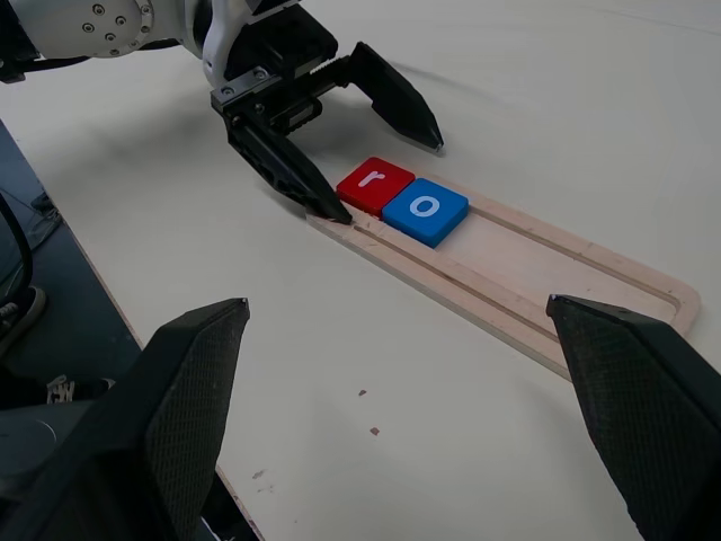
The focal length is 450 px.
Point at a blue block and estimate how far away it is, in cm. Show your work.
Location: (426, 211)
Edge pixels: (397, 196), (456, 226)
Apparent span = sqrt((456 - 397)^2 + (226 - 196)^2) = 66 px
True span: about 3.4 cm
Distance from the camera = focal length * true span / apparent span = 450 * 3.4 / 66 = 23.2 cm
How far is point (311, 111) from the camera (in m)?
0.256
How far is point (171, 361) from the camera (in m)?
0.068
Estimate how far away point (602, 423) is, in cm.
8.2
